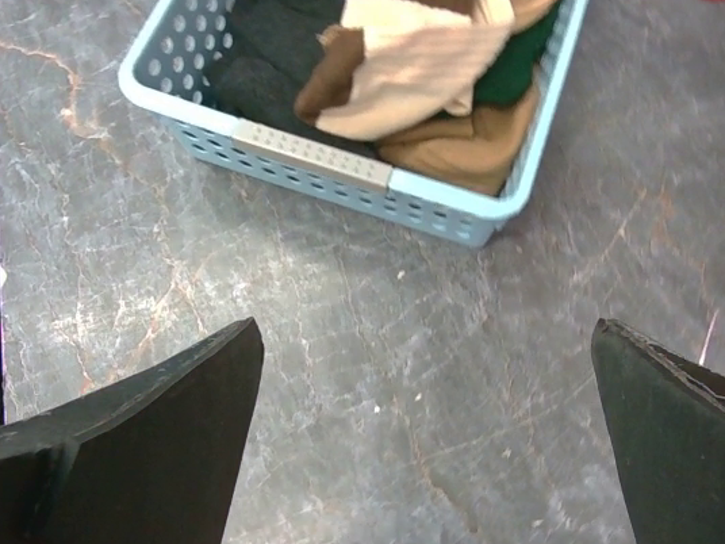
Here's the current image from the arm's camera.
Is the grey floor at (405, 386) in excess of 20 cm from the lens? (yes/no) yes
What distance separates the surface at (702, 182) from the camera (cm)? It's about 36.5 cm away.
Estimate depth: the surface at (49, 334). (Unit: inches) That's 13.7 in.
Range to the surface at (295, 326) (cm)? About 34.4 cm from the camera.
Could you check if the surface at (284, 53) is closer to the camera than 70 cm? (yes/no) yes
